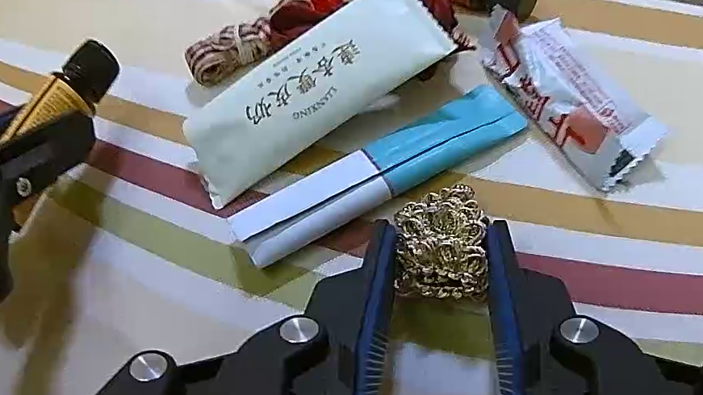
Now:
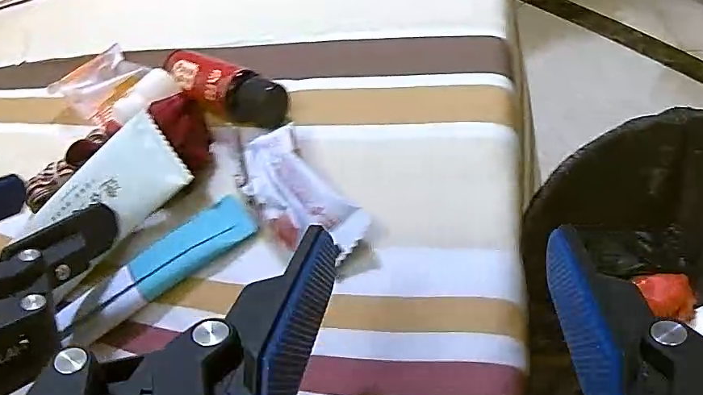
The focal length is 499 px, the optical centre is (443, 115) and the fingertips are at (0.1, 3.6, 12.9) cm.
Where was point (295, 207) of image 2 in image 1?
[587, 104]
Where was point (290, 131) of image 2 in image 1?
[561, 27]
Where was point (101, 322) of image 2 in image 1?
[327, 218]
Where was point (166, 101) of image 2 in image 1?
out of view
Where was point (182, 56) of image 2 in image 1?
out of view
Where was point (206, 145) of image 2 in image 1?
[452, 28]
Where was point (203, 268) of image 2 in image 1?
[463, 163]
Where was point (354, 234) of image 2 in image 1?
[649, 142]
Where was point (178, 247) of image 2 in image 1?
[435, 135]
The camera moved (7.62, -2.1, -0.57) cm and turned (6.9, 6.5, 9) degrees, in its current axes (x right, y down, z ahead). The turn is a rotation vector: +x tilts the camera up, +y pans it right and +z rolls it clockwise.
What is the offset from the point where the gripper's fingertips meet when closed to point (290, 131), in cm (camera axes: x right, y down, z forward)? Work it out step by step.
In image 1: (561, 27)
Lens distortion: small
Corrected for the turn = (561, 27) rotated by (-6.9, -6.5, -9) degrees = (491, 76)
Shift in x = 491 - 290 = 201 px
Pixels from centre = 491 - 443 = 48 px
Depth = (focal length × move right - pixels from centre × move ahead) / shift = (499 × 7.62 - 48 × (-0.57)) / 201 = (3802.38 - (-27.36)) / 201 = 3829.74 / 201 = 19.1 cm
Right of the camera = (x - centre x) × depth / focal length = (290 - 443) × 19.1 / 499 = -5.9 cm
Down from the camera = (y - centre y) × depth / focal length = (131 - 115) × 19.1 / 499 = 0.6 cm
From the fingertips = (right, down, depth) - fingertips = (-5.9, 0.6, 19.1) - (0.1, 3.6, 12.9) = (-6.0, -3.0, 6.2) cm
Between the fingers? no
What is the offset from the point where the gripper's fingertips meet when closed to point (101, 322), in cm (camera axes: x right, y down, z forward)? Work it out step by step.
In image 1: (327, 218)
Lens distortion: too large to triangulate
Depth by eye ≈ 12.9 cm
Right of the camera ≈ -11.6 cm
Down from the camera ≈ 7.0 cm
From the fingertips = (right, down, depth) - fingertips = (-11.6, 7.0, 12.9) - (0.1, 3.6, 12.9) = (-11.7, 3.4, 0.0) cm
Between the fingers? no
